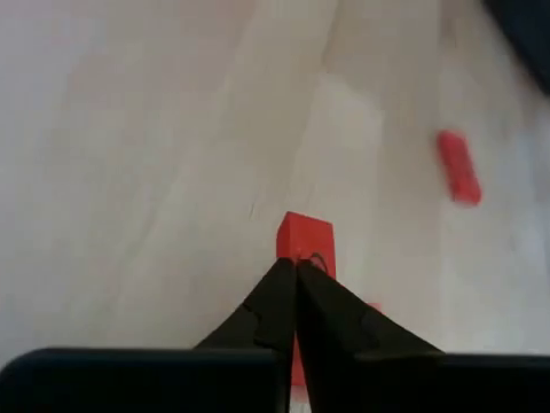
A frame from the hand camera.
Operator: Which would the camera see as farther away: point (132, 324) or point (524, 272)?
Robot: Point (524, 272) is further.
Operator: Point (86, 147) is how far from the camera? I need it in cm.
Robot: 13.0 centimeters from the camera.
Operator: Give the depth of point (124, 332) relative to the camera. I need it in cm.
Robot: 11.2 centimeters or so.
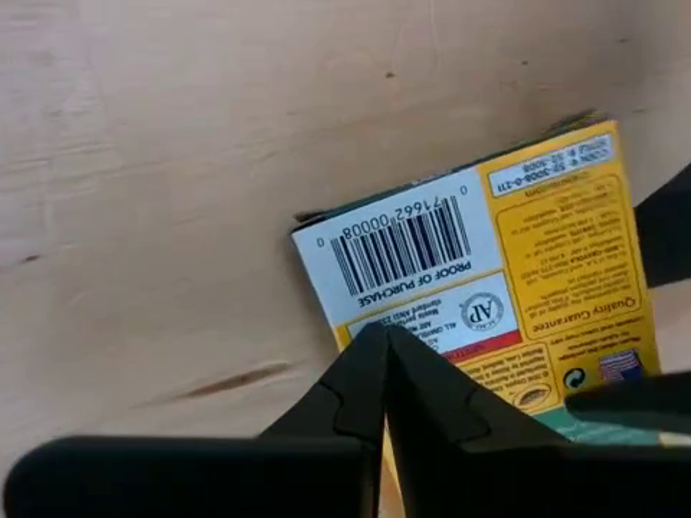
Operator: Which would the camera see as farther away: point (343, 89) or point (39, 439)?
Robot: Point (343, 89) is further.
Operator: Point (601, 92) is how far from the camera? I need it in cm.
Robot: 15.2 centimeters from the camera.
Operator: Give the depth of point (55, 311) relative to the camera. I need it in cm.
Robot: 8.5 centimeters or so.
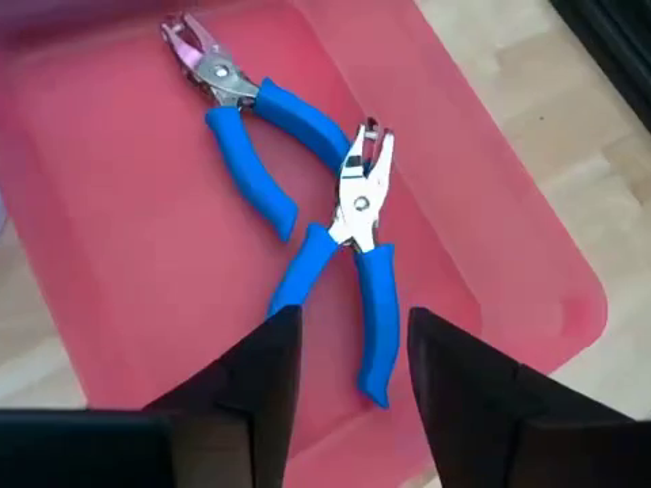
Operator: Which would the camera see as farther away: point (377, 77) or point (642, 233)?
Robot: Point (642, 233) is further.
Operator: Point (235, 137) is how far from the camera? I need it in cm.
Robot: 21.1 centimeters from the camera.
Operator: Give the depth of point (360, 288) relative to the camera. I need it in cm.
Robot: 20.8 centimeters or so.
